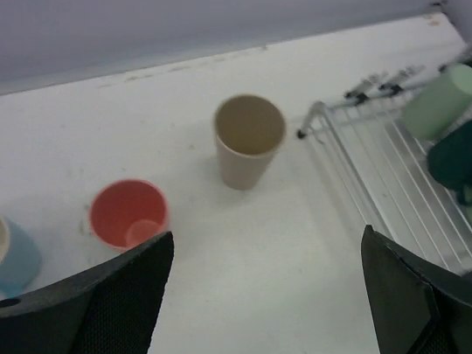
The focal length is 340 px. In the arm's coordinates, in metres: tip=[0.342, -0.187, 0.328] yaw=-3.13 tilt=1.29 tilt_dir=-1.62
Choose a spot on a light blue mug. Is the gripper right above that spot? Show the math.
Light blue mug: pixel (20, 255)
Spot straight below the gripper: (225, 322)
Offset right in the image ≈ -0.219 m
Offset up in the image ≈ 0.054 m
Image right, in the arm's axes = (cos(yaw), sin(yaw)) = (cos(-3.13), sin(-3.13)) = (-1.000, -0.012)
Image up, in the arm's axes = (-sin(yaw), cos(yaw)) = (0.012, -1.000)
Move = offset right · image right + offset up · image up = -0.219 · (-1.000, -0.012) + 0.054 · (0.012, -1.000) = (0.220, -0.051) m
Target = tip + move = (0.342, -0.187) + (0.220, -0.051) = (0.562, -0.238) m
Distance to move = √(0.220² + (-0.051)²) = 0.226 m
Lined up (within 0.02 m)? 0.226 ≥ 0.02, so no
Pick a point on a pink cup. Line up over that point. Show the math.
Pink cup: pixel (128, 211)
Spot straight below the gripper: (225, 322)
Offset right in the image ≈ -0.125 m
Offset up in the image ≈ 0.114 m
Image right, in the arm's axes = (cos(yaw), sin(yaw)) = (cos(-3.13), sin(-3.13)) = (-1.000, -0.012)
Image up, in the arm's axes = (-sin(yaw), cos(yaw)) = (0.012, -1.000)
Move = offset right · image right + offset up · image up = -0.125 · (-1.000, -0.012) + 0.114 · (0.012, -1.000) = (0.126, -0.113) m
Target = tip + move = (0.342, -0.187) + (0.126, -0.113) = (0.468, -0.300) m
Distance to move = √(0.126² + (-0.113)²) = 0.169 m
Lined up before moving (within 0.02 m)? 0.169 ≥ 0.02, so no
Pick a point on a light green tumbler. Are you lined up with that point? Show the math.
Light green tumbler: pixel (447, 97)
Spot straight below the gripper: (225, 322)
Offset right in the image ≈ 0.277 m
Offset up in the image ≈ 0.286 m
Image right, in the arm's axes = (cos(yaw), sin(yaw)) = (cos(-3.13), sin(-3.13)) = (-1.000, -0.012)
Image up, in the arm's axes = (-sin(yaw), cos(yaw)) = (0.012, -1.000)
Move = offset right · image right + offset up · image up = 0.277 · (-1.000, -0.012) + 0.286 · (0.012, -1.000) = (-0.274, -0.289) m
Target = tip + move = (0.342, -0.187) + (-0.274, -0.289) = (0.068, -0.476) m
Distance to move = √((-0.274)² + (-0.289)²) = 0.398 m
Lined up (within 0.02 m)? 0.398 ≥ 0.02, so no
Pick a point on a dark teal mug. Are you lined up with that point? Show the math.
Dark teal mug: pixel (465, 159)
Spot straight below the gripper: (225, 322)
Offset right in the image ≈ 0.304 m
Offset up in the image ≈ 0.204 m
Image right, in the arm's axes = (cos(yaw), sin(yaw)) = (cos(-3.13), sin(-3.13)) = (-1.000, -0.012)
Image up, in the arm's axes = (-sin(yaw), cos(yaw)) = (0.012, -1.000)
Move = offset right · image right + offset up · image up = 0.304 · (-1.000, -0.012) + 0.204 · (0.012, -1.000) = (-0.302, -0.208) m
Target = tip + move = (0.342, -0.187) + (-0.302, -0.208) = (0.040, -0.395) m
Distance to move = √((-0.302)² + (-0.208)²) = 0.367 m
Lined up (within 0.02 m)? 0.367 ≥ 0.02, so no
